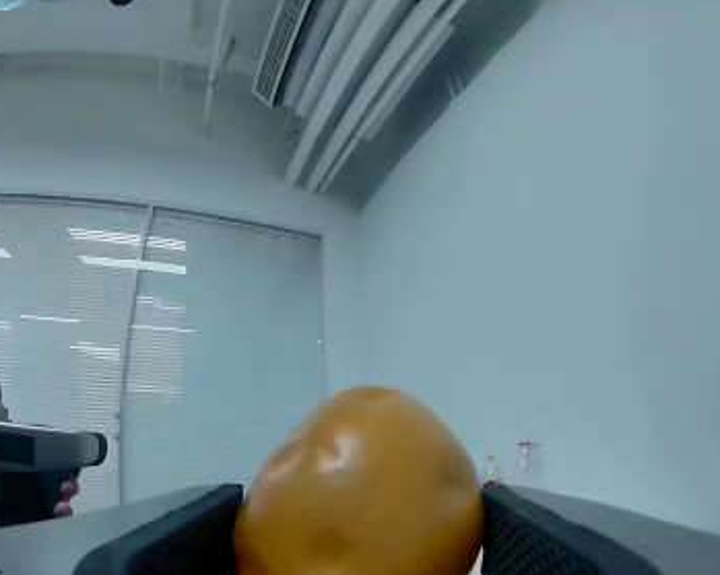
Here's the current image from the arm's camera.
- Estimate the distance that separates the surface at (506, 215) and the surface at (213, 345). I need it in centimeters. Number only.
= 158.2
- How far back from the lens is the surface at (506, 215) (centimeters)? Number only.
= 113.9
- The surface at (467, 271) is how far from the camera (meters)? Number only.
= 1.287
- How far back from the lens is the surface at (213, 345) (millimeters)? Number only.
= 1634
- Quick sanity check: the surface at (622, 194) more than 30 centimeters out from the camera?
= yes
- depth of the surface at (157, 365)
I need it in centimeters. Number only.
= 146.0
